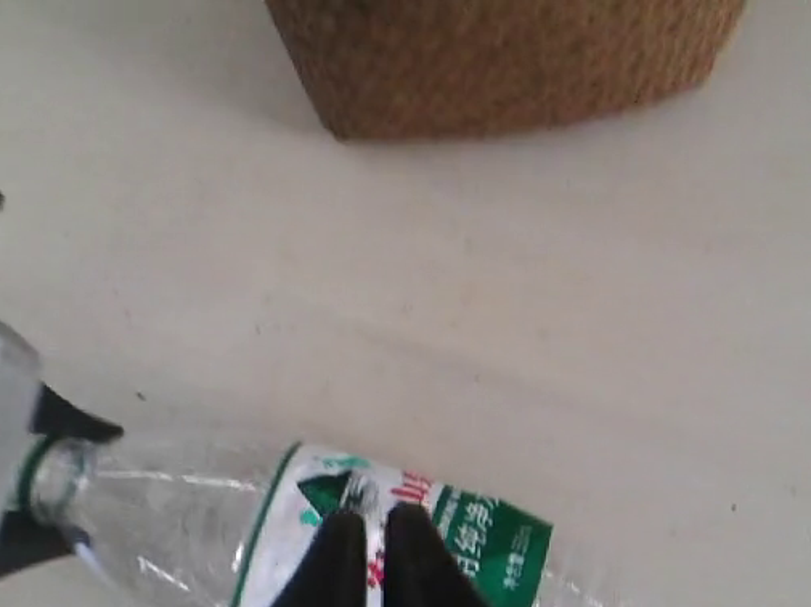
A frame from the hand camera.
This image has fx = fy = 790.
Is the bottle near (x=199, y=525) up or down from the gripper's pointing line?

It's down.

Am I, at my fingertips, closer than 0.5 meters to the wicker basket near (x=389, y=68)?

Yes

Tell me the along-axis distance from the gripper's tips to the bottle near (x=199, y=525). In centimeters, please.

Around 13.0 centimeters forward.

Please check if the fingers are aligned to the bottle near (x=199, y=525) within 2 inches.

No

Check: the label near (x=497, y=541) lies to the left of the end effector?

No

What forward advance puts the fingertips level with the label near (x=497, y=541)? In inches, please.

4.5 inches or so.

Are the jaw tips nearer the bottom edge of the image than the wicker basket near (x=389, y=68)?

Yes.

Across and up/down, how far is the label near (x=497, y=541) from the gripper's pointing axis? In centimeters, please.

Move the gripper 4.0 centimeters right and 7.2 centimeters down.

